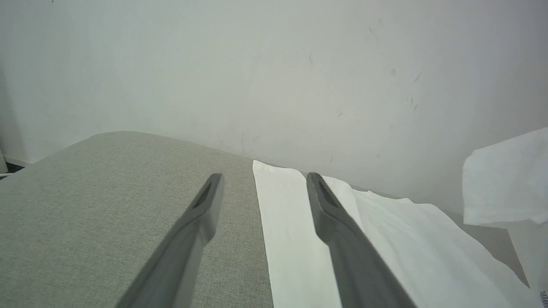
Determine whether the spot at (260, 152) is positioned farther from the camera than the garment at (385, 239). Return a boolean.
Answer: true
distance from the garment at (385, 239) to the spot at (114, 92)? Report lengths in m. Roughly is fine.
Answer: 0.73 metres
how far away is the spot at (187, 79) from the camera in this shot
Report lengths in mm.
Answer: 551 millimetres
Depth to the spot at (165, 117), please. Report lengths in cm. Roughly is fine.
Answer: 60 centimetres
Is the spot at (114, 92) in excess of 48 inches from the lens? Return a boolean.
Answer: false
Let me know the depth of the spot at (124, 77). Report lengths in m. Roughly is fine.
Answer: 0.56 metres
